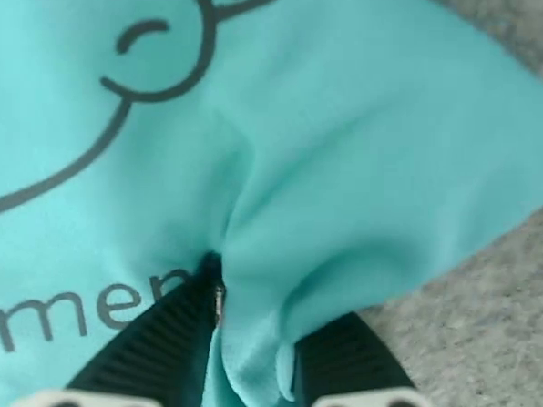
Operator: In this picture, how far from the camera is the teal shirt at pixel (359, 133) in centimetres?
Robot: 9.3
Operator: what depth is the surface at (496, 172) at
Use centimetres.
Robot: 9.6
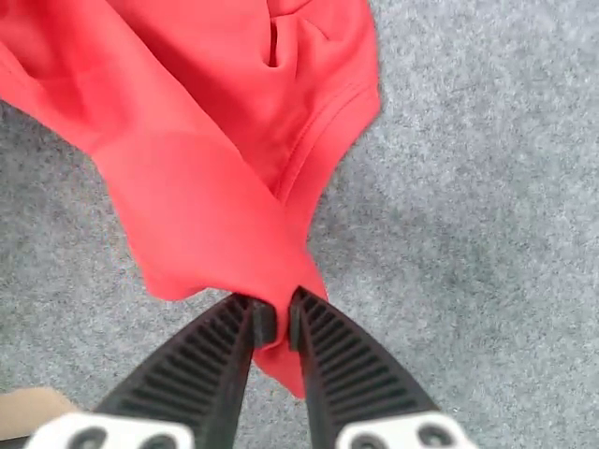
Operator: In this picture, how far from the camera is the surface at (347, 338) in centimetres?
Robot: 10.5
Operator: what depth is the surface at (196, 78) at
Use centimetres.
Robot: 20.1
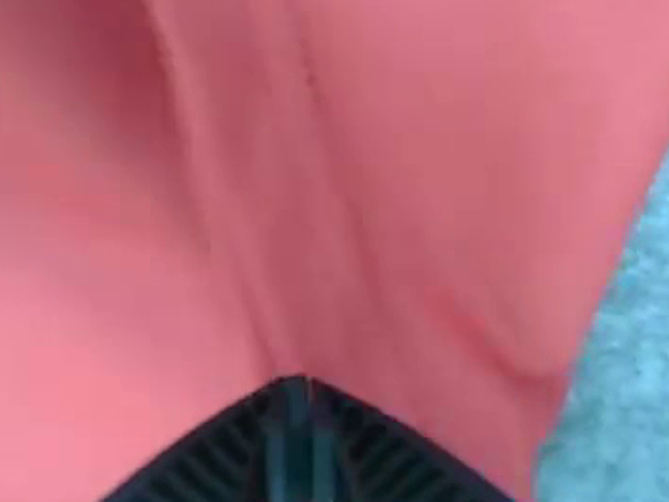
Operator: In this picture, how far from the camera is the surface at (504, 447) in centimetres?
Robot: 14.8
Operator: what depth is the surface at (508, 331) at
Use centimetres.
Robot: 14.1
